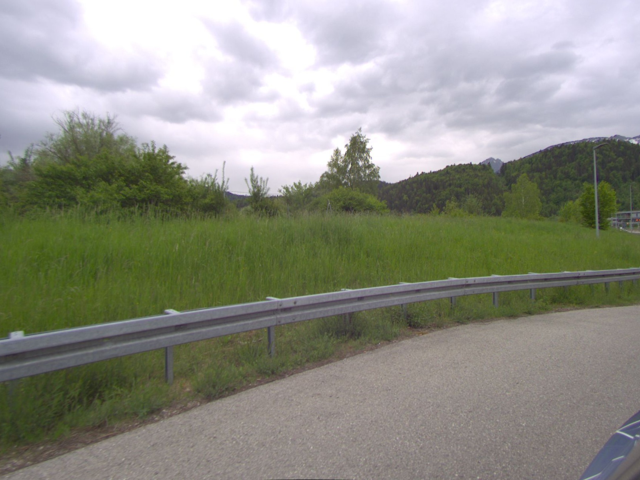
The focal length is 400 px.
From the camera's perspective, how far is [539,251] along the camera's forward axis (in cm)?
1505

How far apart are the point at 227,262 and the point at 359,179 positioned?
38.3 meters

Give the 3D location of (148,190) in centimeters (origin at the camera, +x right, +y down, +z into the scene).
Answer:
(-549, -153, 1257)

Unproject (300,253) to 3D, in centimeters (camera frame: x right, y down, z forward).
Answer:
(-45, 28, 906)

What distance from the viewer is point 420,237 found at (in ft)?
44.3

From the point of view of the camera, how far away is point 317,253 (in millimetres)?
9602

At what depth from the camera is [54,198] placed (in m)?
11.6

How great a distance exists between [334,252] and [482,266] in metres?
4.65

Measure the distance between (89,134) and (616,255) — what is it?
2069 centimetres

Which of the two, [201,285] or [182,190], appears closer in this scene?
[201,285]

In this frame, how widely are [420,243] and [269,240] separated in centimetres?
488

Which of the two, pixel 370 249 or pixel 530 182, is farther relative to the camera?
pixel 530 182

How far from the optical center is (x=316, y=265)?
9186 mm

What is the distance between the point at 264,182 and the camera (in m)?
17.5

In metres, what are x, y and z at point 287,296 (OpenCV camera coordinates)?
(-0.63, 1.05, 7.71)

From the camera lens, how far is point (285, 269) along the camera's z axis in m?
8.59

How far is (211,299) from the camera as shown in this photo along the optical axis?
667 cm

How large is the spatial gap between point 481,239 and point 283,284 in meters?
8.94

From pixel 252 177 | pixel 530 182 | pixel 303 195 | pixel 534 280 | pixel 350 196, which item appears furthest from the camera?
pixel 530 182

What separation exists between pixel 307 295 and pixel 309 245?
214 cm

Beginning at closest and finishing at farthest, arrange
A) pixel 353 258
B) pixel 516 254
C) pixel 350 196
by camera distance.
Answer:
pixel 353 258
pixel 516 254
pixel 350 196

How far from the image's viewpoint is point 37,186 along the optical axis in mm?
11237

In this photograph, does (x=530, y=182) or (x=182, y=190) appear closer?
(x=182, y=190)
